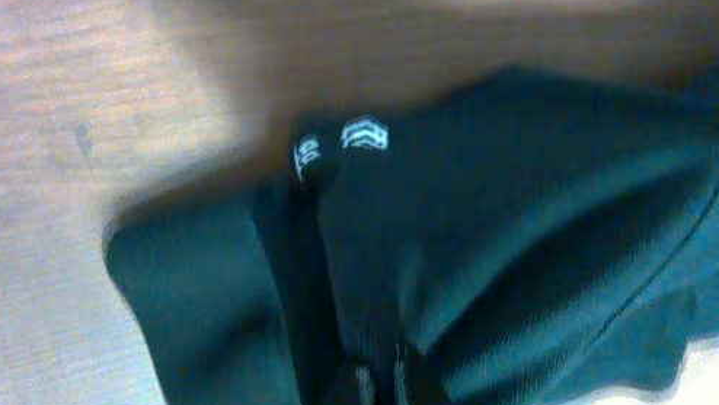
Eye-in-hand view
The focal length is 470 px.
The surface at <246, 367> has a depth from the camera of 22.0 cm.
The scene depth at the surface at <96, 278> is 21.8 cm.
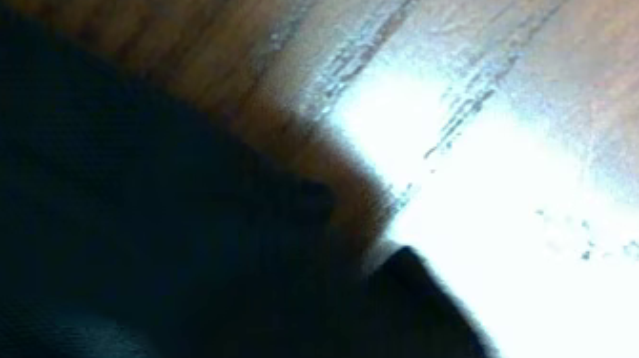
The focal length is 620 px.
The surface at <109, 164> has a depth from the camera of 7.2 cm.
The scene depth at the surface at <56, 336> is 7.8 cm.
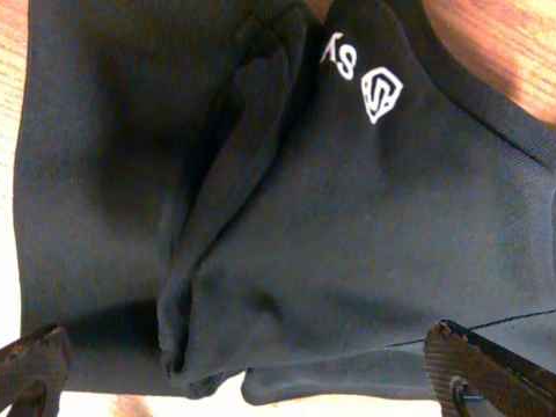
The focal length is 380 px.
The surface at <516, 289> has a depth from the camera of 20.5 cm.
The scene depth at the surface at <397, 64> is 15.2 cm.
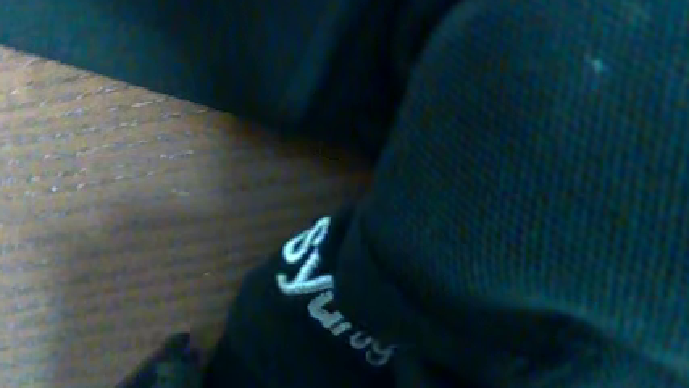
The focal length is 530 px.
The surface at <187, 324> has a depth from the camera of 9.9 cm.
The scene depth at the surface at <60, 37> is 9.7 cm.
